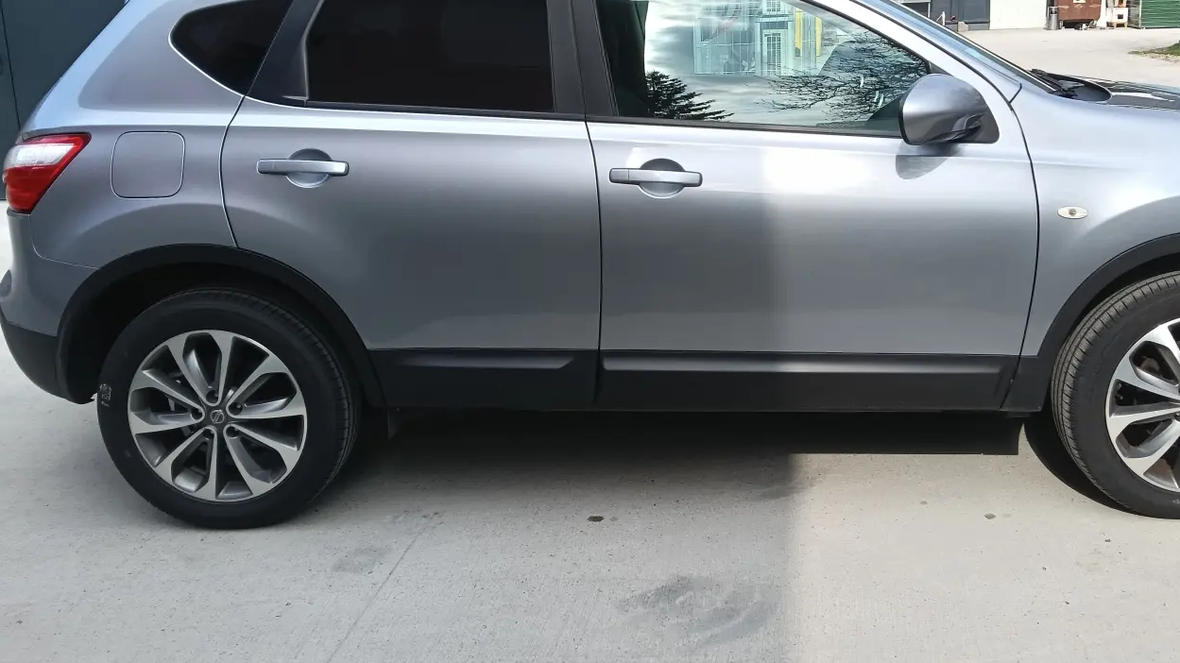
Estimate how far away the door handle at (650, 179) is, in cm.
271.7
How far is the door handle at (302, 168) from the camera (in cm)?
274.5
